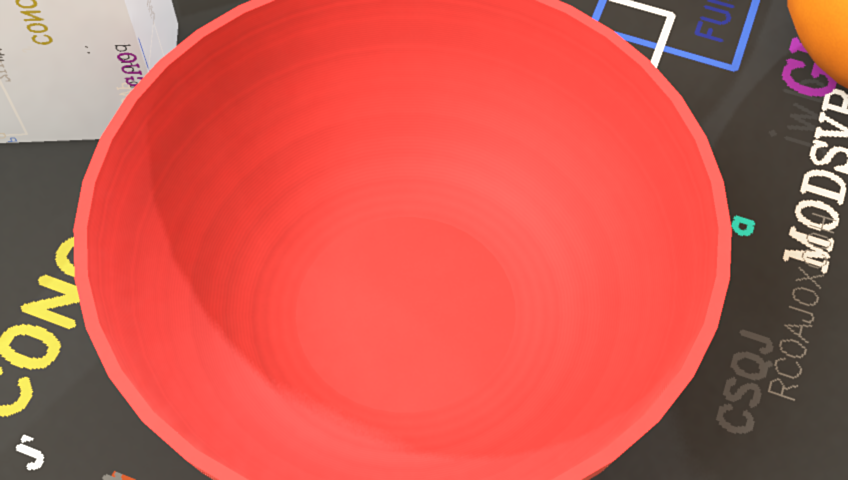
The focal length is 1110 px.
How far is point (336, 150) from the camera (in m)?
0.324
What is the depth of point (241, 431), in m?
0.272
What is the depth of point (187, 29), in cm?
36.5
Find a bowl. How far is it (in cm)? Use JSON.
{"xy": [402, 243], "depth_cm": 31.8}
